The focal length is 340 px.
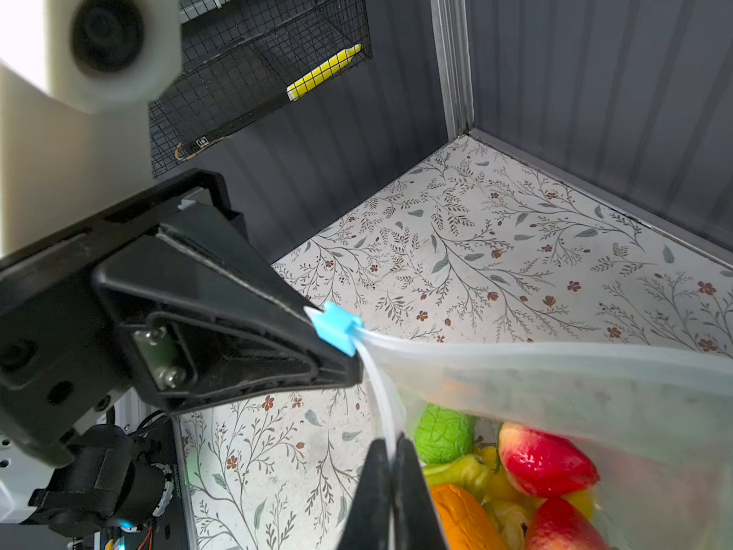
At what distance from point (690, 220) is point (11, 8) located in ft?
2.129

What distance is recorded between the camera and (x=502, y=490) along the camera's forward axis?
11.37 inches

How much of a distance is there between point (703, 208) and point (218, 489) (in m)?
0.727

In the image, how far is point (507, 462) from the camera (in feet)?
0.859

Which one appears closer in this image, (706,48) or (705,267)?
(706,48)

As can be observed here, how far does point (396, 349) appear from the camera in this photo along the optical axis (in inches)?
4.00

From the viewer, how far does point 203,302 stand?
0.348 ft

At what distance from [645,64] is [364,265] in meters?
0.467

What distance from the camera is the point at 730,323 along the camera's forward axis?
1.168 ft

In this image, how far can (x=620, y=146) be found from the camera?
0.476 metres

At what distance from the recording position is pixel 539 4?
469mm

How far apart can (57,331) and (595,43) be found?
600 millimetres

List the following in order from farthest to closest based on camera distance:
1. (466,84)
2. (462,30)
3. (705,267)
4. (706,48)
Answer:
(466,84) → (462,30) → (705,267) → (706,48)

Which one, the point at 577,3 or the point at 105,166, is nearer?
the point at 105,166

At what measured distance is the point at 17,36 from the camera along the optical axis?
0.233 feet

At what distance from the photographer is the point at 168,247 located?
0.115m

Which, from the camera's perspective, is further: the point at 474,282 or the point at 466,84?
the point at 466,84

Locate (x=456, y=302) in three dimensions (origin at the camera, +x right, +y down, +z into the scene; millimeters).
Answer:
(134, 38, 491)

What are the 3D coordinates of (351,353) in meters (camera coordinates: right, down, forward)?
(-0.004, 0.023, 0.108)

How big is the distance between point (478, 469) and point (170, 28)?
13.00 inches

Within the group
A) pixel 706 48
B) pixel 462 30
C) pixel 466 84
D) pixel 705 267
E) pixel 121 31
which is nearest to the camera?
pixel 121 31

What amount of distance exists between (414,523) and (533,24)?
2.109ft

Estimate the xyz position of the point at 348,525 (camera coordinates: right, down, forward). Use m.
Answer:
(-0.003, 0.044, 0.066)
